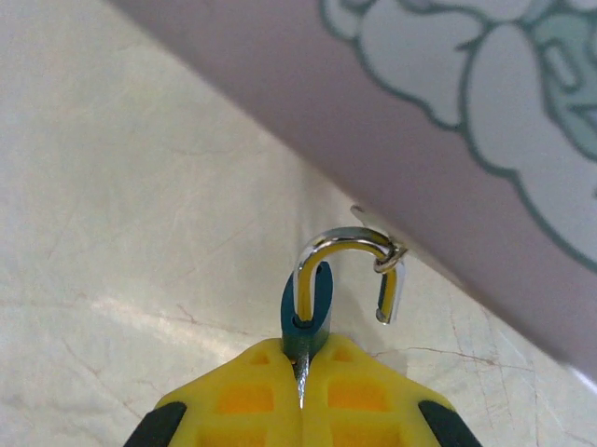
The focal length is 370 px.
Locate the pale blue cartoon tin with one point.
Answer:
(420, 112)

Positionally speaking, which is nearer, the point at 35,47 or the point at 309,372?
the point at 309,372

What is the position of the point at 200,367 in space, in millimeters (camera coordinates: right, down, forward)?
(-31, 47, 121)

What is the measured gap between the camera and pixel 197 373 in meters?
0.121

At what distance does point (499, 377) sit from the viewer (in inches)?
4.61

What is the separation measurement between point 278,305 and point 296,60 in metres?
0.074

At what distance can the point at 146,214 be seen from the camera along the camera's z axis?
114 mm

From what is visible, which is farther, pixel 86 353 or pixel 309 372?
pixel 86 353

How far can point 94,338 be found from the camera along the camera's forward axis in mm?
121

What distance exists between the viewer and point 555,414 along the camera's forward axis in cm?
11.8

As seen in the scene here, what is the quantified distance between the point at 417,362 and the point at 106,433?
0.358 feet

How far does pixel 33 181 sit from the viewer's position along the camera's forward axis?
113mm

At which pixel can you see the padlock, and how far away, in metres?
(307, 314), 0.085 metres

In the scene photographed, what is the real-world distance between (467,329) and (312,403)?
0.241ft

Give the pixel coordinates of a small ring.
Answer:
[390, 259]

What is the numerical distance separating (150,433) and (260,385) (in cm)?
2.2

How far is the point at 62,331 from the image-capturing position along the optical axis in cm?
12.1

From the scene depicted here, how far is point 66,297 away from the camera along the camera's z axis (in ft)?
0.391

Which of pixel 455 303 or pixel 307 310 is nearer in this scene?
pixel 307 310

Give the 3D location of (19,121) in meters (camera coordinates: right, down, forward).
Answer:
(-0.084, -0.032, 0.111)
